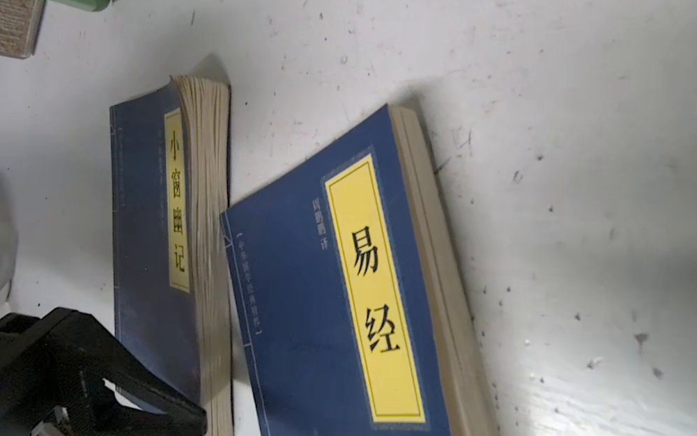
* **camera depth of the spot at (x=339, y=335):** 19.4 centimetres.
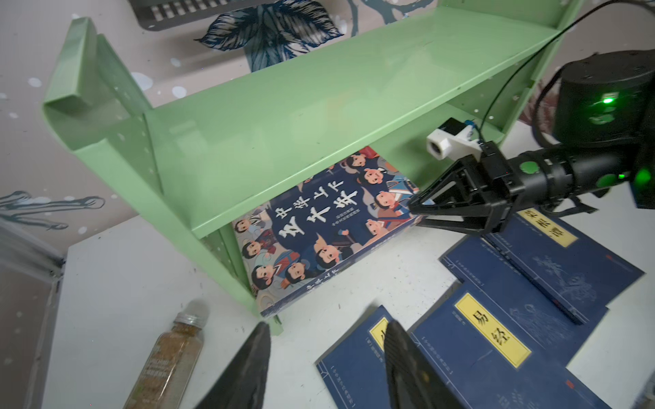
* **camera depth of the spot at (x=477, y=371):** 30.4 centimetres.
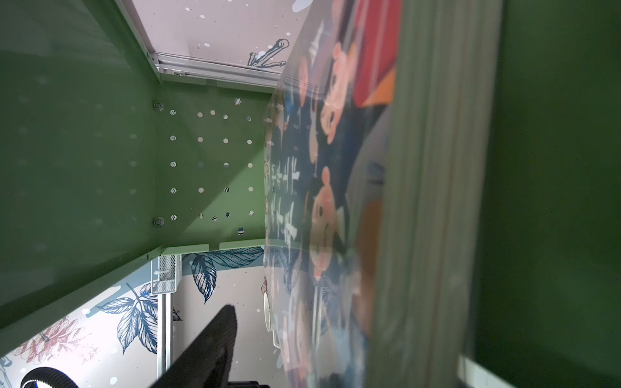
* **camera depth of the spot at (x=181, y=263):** 58.0 centimetres.
